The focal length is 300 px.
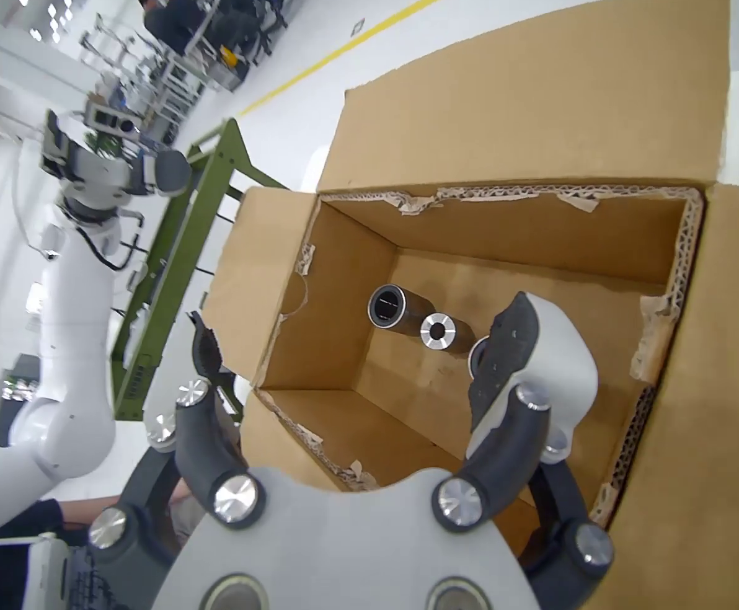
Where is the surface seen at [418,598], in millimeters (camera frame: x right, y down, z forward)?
(8, 49, 47)

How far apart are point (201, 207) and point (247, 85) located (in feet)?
12.344

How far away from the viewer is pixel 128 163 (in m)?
0.327

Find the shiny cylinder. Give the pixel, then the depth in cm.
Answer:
[439, 330], 31.7 cm

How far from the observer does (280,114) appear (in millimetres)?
2439

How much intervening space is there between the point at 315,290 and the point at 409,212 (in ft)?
0.486

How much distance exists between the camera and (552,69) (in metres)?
0.173

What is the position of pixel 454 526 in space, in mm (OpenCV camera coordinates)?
(16, 42, 55)

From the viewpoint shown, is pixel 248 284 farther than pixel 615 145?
Yes

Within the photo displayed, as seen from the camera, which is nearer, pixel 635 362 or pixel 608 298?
pixel 635 362

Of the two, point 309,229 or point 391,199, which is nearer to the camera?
point 391,199

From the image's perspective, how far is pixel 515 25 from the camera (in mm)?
194

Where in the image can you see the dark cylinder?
[389, 307]

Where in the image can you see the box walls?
(675,327)

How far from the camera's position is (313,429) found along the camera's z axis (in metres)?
0.270

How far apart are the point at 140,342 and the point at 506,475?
75.1 cm

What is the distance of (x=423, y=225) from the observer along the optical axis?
29.5 centimetres

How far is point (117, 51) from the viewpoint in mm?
3852

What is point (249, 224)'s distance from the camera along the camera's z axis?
0.357 metres

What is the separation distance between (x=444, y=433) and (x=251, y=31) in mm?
4535
